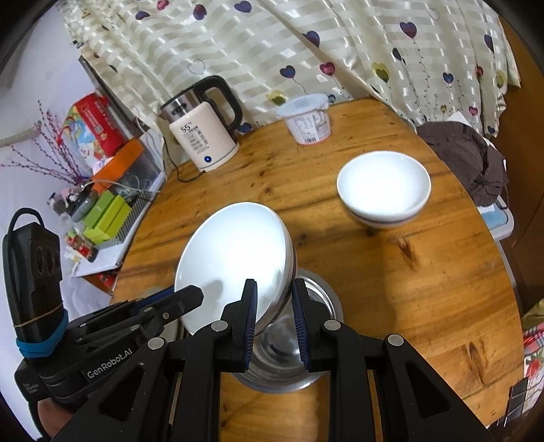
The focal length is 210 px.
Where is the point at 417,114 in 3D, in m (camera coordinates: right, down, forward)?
(0.492, -0.393, 0.496)

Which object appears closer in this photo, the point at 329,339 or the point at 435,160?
the point at 329,339

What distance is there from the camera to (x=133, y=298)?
36.6 centimetres

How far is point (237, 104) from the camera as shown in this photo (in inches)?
18.77

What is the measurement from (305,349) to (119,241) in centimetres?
72.2

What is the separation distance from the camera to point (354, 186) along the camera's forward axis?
236 millimetres

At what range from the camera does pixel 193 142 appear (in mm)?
494

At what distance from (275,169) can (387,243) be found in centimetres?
27.5

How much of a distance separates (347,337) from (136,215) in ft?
2.504

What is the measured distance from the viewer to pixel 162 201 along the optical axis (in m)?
0.594

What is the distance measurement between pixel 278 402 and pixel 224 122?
0.612 metres

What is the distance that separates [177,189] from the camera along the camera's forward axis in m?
0.587

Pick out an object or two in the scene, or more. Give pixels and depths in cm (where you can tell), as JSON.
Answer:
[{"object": "steel bowl", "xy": [323, 301]}, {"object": "dark cloth", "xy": [469, 160]}, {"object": "white bowl", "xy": [384, 187], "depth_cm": 23.9}]

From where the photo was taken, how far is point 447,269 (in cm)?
16.7

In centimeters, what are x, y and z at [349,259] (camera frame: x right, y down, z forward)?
(9.3, 3.4, 23.4)

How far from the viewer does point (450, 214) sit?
0.198 meters

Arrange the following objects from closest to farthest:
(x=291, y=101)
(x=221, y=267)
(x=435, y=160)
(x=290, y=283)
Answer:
(x=290, y=283) < (x=221, y=267) < (x=435, y=160) < (x=291, y=101)

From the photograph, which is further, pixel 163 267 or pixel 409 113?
pixel 409 113
